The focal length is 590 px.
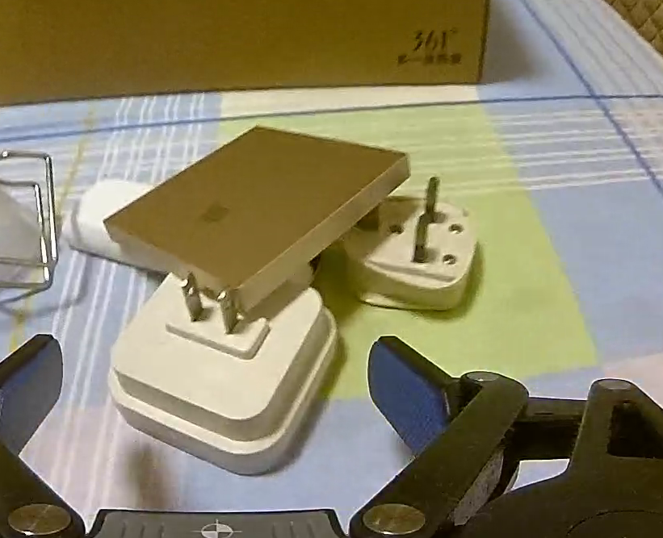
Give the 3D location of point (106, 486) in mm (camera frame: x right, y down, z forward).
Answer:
(-69, 72, 176)

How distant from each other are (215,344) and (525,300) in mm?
121

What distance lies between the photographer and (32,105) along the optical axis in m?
0.328

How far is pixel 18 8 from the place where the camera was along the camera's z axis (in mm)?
277

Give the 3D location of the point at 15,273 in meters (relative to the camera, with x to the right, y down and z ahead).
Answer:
(-0.131, 0.004, 0.228)

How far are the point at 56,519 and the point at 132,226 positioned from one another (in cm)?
17.3

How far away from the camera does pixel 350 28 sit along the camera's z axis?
0.300m

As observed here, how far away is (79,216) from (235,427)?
0.130 m

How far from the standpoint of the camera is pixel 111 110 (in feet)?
1.053

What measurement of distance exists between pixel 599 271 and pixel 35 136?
0.981 feet

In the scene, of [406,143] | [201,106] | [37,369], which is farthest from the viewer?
[201,106]

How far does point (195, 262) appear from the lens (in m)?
0.191

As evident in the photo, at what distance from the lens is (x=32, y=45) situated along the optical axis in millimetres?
297

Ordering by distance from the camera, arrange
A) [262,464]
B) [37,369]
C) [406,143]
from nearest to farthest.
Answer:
[37,369], [262,464], [406,143]

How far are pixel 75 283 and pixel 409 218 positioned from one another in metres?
0.139

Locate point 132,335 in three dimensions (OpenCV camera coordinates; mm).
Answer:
(-63, 22, 184)

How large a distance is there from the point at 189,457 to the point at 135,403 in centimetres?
2.5

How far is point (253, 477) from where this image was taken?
18.1 centimetres

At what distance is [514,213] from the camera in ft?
0.857

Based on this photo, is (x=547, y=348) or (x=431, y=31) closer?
(x=547, y=348)

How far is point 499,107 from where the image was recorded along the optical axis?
0.317 m

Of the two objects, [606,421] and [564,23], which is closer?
[606,421]

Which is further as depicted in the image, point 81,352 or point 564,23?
point 564,23
